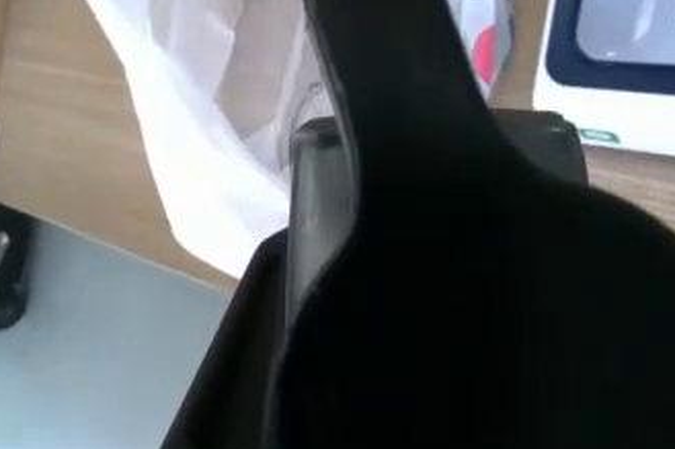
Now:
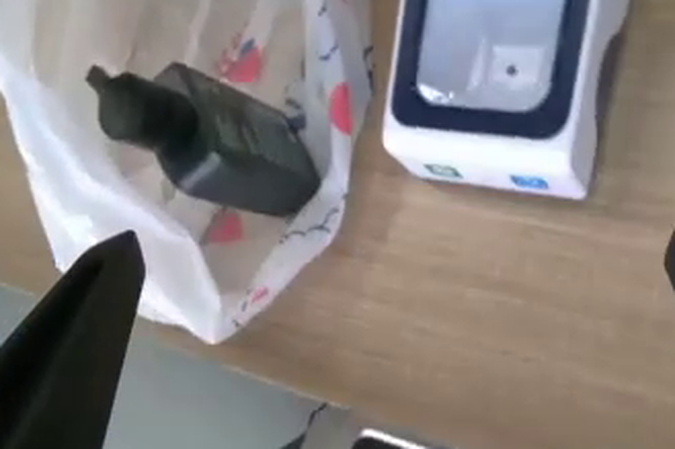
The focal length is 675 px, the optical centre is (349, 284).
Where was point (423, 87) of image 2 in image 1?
[582, 40]
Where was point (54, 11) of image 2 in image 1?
out of view
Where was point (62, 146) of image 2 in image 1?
[182, 110]
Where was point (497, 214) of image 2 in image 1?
[655, 182]
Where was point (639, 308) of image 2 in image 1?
out of view
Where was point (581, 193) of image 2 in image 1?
out of view
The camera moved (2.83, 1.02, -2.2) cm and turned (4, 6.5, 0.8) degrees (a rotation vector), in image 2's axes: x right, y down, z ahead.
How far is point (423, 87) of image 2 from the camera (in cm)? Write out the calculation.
Same point in image 1: (582, 40)
Lens distortion: small
Without the rotation = (582, 40) rotated by (-4, -6.5, -0.8) degrees = (492, 96)
Shift in x = 492 − 423 = 69 px
Pixels from centre = 492 − 349 = 143 px
Depth = (focal length × move right − pixels from centre × move ahead) ÷ shift = (675 × 2.83 − 143 × (-2.2)) ÷ 69 = (1910.25 − (-314.6)) ÷ 69 = 2224.85 ÷ 69 = 32.2 cm
